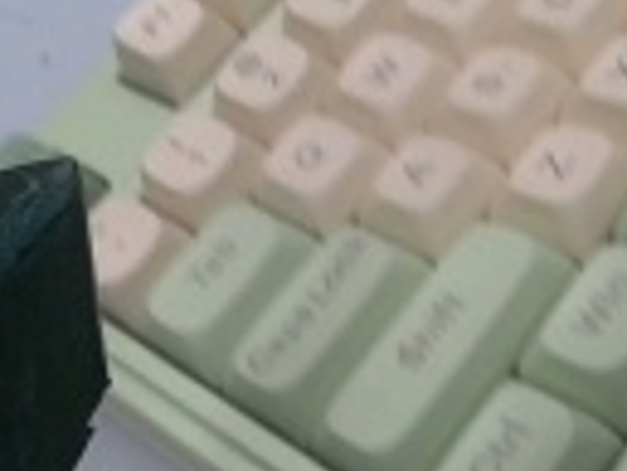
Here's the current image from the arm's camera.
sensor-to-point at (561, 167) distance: 14.7 centimeters
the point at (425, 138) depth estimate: 16.1 centimeters
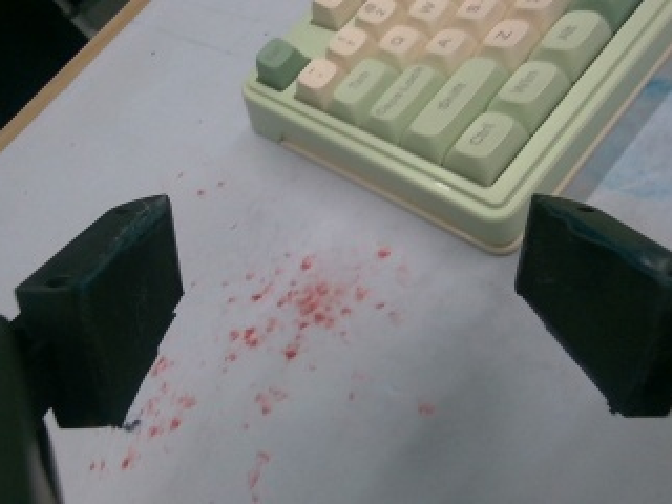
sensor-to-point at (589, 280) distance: 8.3 centimeters
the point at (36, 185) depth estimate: 30.5 centimeters
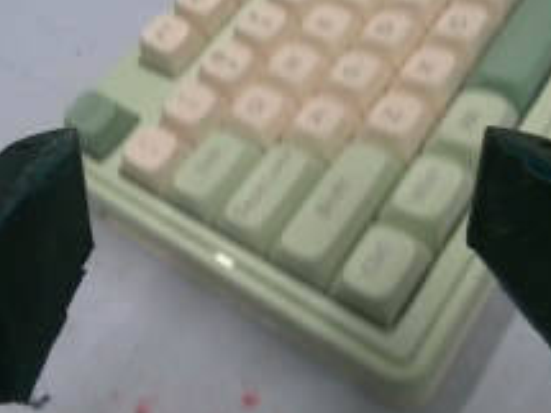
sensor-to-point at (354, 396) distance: 14.7 centimeters
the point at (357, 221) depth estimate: 14.2 centimeters
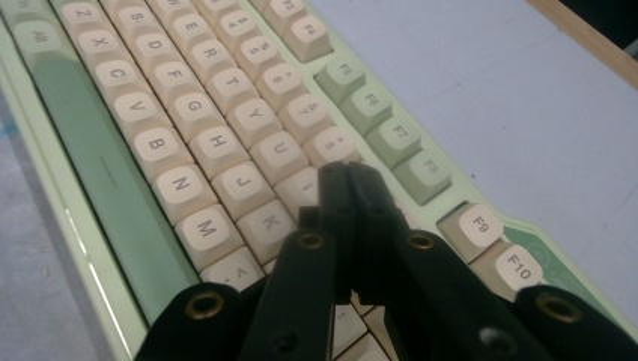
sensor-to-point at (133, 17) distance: 14.4 centimeters
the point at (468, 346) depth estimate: 4.7 centimeters
